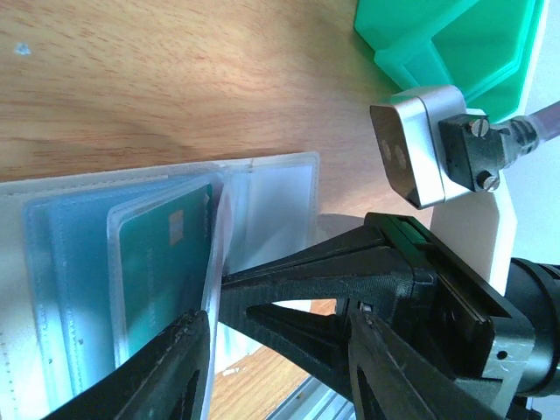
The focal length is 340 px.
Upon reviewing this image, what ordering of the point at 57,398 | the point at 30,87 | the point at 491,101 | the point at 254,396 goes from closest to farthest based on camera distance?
the point at 30,87
the point at 57,398
the point at 254,396
the point at 491,101

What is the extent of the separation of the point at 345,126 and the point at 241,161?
100 mm

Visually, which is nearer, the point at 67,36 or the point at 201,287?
the point at 67,36

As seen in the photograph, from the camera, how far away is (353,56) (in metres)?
0.22

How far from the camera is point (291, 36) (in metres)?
0.17

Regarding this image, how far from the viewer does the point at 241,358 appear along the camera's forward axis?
0.19 m

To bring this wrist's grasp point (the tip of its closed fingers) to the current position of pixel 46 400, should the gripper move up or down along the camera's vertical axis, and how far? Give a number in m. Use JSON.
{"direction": "down", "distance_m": 0.026}

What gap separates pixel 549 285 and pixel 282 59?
5.91 inches

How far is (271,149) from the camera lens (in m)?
0.17

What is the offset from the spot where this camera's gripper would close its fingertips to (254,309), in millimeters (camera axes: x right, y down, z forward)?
(-11, 11, 55)

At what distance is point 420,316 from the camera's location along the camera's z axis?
124 millimetres

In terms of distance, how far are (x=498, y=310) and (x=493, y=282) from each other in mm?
15

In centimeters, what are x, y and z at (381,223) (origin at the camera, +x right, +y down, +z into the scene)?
(5.0, 0.8, 16.4)

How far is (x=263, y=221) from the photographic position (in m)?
0.18

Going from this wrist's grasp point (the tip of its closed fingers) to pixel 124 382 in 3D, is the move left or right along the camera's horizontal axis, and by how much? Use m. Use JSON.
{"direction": "left", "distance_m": 0.027}

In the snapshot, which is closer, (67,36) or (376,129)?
(67,36)

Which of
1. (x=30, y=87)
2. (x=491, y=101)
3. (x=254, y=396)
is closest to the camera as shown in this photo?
(x=30, y=87)

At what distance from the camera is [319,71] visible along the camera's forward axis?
0.625 ft

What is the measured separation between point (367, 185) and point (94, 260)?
0.711ft

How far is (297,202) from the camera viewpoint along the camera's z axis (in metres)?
0.20

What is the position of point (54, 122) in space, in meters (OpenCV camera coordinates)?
(-0.062, -0.023, 0.094)

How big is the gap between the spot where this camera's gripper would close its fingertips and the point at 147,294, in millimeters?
56

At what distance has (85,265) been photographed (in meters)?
0.11

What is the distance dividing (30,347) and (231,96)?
4.38 inches

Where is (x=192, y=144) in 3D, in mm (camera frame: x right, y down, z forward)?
(-33, -24, 132)

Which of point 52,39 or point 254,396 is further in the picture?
point 254,396

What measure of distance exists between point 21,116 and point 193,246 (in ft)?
0.24
